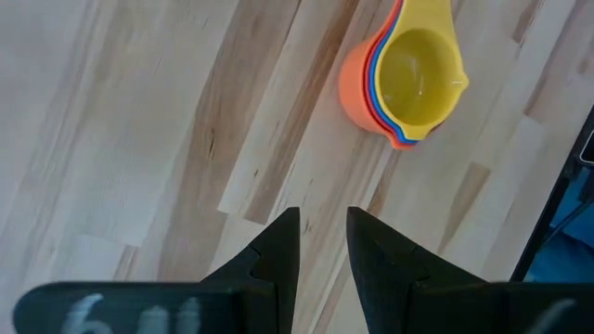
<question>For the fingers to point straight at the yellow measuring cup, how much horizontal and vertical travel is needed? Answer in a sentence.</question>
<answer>89 millimeters to the right and 41 millimeters up should do it.</answer>
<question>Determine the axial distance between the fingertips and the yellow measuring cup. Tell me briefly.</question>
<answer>Looks like 157 millimeters.</answer>
